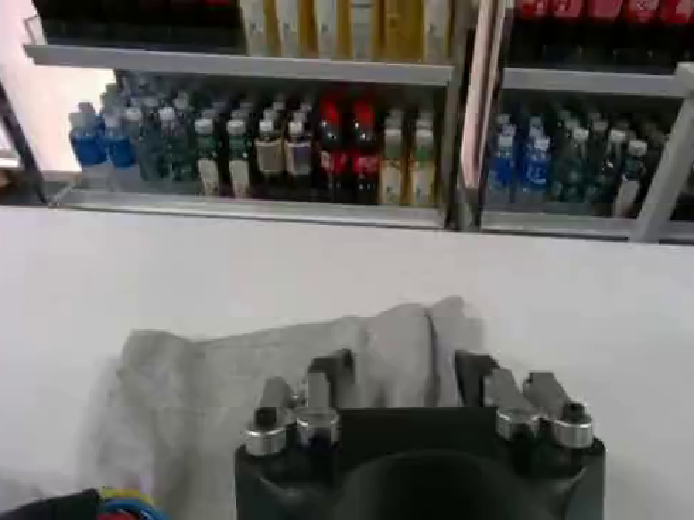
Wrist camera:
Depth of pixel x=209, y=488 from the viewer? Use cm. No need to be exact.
18

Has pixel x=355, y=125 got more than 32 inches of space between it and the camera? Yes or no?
Yes

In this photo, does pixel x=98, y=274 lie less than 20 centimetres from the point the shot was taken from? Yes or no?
No

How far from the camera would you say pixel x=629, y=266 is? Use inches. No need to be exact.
11

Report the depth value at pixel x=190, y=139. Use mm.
1131

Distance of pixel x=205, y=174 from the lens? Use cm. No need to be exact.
115

